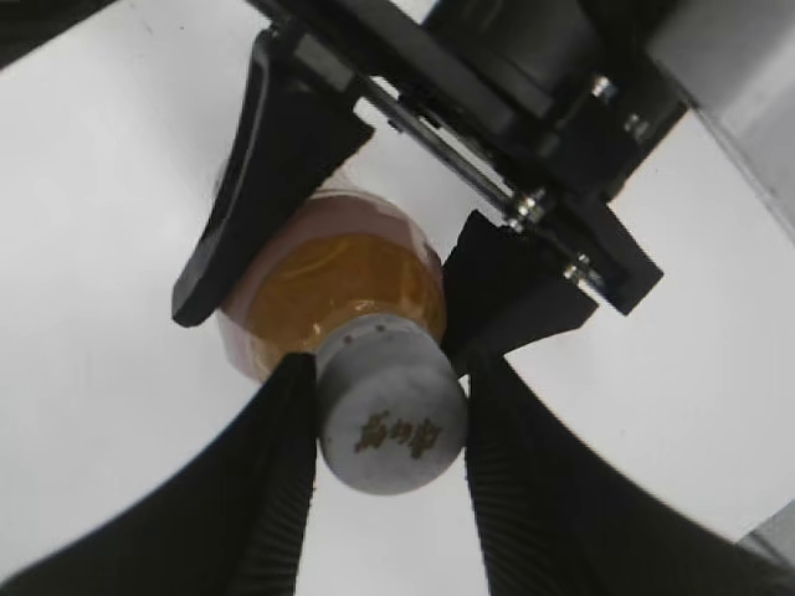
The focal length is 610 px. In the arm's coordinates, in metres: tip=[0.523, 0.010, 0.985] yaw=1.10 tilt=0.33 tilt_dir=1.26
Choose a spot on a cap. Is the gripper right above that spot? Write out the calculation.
Cap: pixel (391, 416)
Where the gripper would land: (394, 403)
Gap right in the image ≈ -0.004 m
Gap up in the image ≈ 0.005 m (measured parallel to the ground, though from here the point appears below the landing spot)
Image right, in the arm's axes = (cos(yaw), sin(yaw)) = (cos(1.10), sin(1.10)) = (0.454, 0.891)
Image up, in the arm's axes = (-sin(yaw), cos(yaw)) = (-0.891, 0.454)
Move = gap right * image right + gap up * image up = -0.004 * (0.454, 0.891) + 0.005 * (-0.891, 0.454) = (-0.006, -0.001) m
New position = tip + move = (0.523, 0.010) + (-0.006, -0.001) = (0.517, 0.009) m
Distance to move = sqrt((-0.006)^2 + (-0.001)^2) = 0.006 m
Lined up (within 0.02 m)? 0.006 < 0.02, so yes
